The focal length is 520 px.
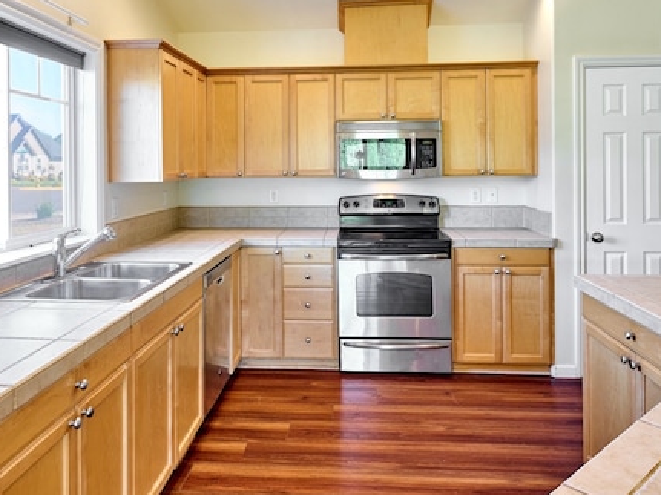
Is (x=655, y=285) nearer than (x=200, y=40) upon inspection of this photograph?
Yes

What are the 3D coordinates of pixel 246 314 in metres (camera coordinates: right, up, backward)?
(-0.61, -0.48, -3.74)

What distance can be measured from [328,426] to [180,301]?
44.6 inches

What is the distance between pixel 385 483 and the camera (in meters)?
2.37

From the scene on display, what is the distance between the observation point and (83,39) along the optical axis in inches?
107

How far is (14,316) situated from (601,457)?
1746 mm

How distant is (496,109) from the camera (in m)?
3.83

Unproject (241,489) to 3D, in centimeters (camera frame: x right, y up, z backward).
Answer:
(-39, -105, -233)

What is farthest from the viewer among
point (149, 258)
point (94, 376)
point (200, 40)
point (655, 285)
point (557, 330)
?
point (200, 40)

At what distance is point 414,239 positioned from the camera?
3741 millimetres

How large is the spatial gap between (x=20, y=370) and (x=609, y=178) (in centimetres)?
355

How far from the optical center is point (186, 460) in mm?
2555

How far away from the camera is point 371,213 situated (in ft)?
13.8

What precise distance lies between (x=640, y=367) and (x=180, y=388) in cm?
185

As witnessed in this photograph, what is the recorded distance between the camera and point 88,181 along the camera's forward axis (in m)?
2.95

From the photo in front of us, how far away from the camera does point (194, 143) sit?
12.1ft

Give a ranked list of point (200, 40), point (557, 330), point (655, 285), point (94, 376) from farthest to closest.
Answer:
point (200, 40)
point (557, 330)
point (655, 285)
point (94, 376)

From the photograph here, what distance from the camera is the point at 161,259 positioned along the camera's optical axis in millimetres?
2833

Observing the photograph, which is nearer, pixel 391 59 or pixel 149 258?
pixel 149 258

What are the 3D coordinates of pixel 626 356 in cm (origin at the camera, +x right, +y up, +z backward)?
(107, -39, -193)

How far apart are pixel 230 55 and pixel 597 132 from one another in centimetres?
289

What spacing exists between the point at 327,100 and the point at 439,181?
1.14m
